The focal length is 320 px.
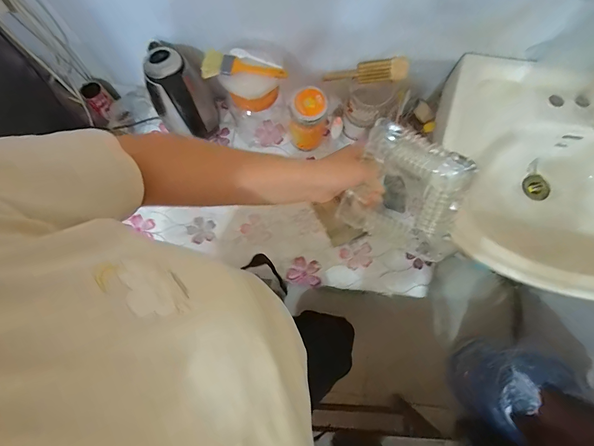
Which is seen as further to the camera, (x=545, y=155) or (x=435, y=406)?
(x=435, y=406)

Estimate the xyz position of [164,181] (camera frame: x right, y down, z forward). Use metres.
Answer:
(-0.145, -0.046, 0.349)

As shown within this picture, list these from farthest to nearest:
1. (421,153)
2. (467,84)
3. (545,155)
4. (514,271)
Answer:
(545,155)
(467,84)
(514,271)
(421,153)

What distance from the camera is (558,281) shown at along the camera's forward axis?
1.935ft

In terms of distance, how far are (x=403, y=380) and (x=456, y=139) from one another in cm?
111.9

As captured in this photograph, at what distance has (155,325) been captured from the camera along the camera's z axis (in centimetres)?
20.0

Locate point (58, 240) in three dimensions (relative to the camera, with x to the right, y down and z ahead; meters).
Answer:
(-0.142, 0.010, 0.190)

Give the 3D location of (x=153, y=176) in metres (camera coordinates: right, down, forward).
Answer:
(-0.154, -0.050, 0.345)

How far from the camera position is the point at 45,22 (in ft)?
2.560

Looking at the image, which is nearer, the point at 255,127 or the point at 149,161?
the point at 149,161

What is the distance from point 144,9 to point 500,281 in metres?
1.573

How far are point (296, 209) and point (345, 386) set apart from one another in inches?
37.48

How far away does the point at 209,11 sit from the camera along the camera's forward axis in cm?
84.5

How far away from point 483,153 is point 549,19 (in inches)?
10.13

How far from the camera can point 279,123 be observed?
94.1 cm

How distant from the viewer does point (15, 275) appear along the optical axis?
0.534ft

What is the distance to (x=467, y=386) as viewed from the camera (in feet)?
4.062

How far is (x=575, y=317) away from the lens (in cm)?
120.5

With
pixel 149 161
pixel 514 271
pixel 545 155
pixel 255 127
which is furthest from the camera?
pixel 255 127

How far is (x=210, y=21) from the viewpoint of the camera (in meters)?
0.886

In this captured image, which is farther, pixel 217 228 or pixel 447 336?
pixel 447 336

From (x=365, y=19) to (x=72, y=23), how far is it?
747 millimetres
